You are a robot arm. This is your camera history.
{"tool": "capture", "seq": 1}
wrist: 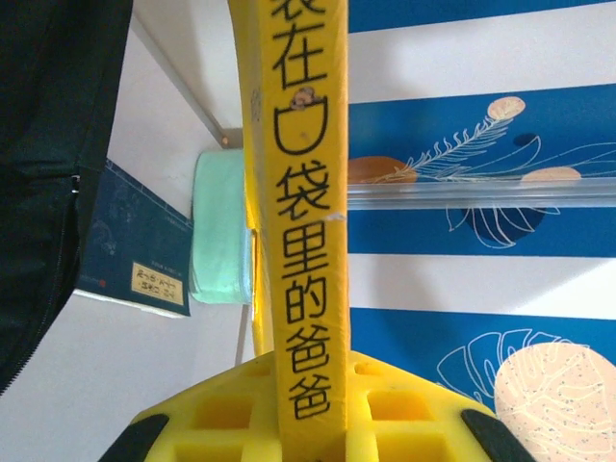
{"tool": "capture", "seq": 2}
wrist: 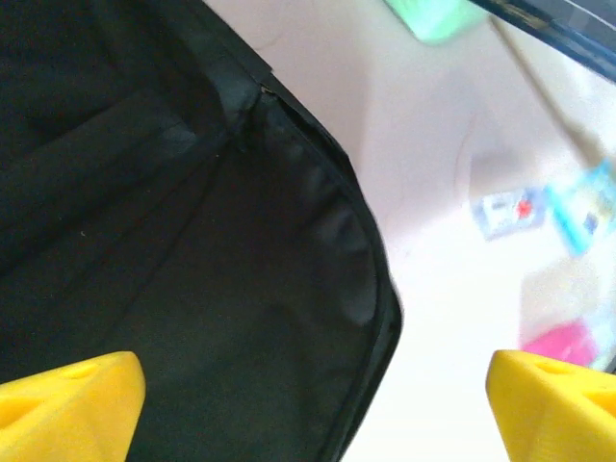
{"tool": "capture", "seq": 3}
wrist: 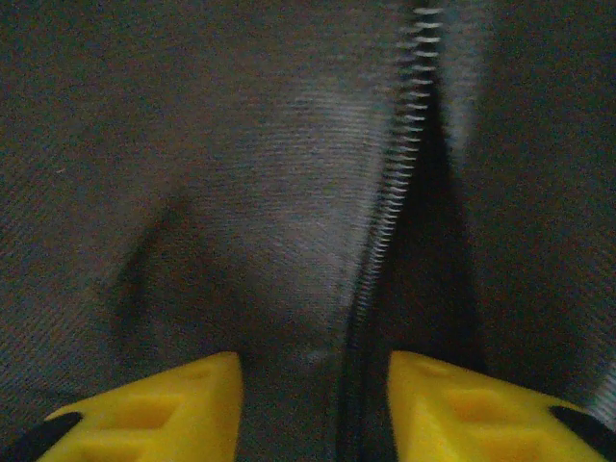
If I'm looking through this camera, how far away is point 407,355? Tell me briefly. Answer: Looks like 3.4 inches.
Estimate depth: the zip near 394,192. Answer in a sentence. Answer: I'd say 3.3 inches.
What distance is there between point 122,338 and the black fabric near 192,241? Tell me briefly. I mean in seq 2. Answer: Best guess: 2.6 inches.
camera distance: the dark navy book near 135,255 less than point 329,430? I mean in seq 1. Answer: Nope
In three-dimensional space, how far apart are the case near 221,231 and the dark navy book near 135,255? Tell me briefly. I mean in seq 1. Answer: 5.3 inches
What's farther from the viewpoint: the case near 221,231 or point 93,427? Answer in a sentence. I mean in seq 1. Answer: The case near 221,231 is further.
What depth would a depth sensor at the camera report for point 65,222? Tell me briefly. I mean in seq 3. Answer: 3.5 inches.
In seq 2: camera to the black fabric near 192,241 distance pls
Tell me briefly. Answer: 9.1 inches.
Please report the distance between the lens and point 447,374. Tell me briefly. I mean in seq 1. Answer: Roughly 26.5 inches from the viewpoint.
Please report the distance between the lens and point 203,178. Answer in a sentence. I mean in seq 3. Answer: It's roughly 3.4 inches from the lens.
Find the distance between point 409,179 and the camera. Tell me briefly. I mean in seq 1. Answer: 29.8 inches, roughly.
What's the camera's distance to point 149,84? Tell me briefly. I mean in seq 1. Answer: Estimated at 17.6 inches.
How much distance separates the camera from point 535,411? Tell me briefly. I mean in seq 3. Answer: 2.5 inches from the camera.
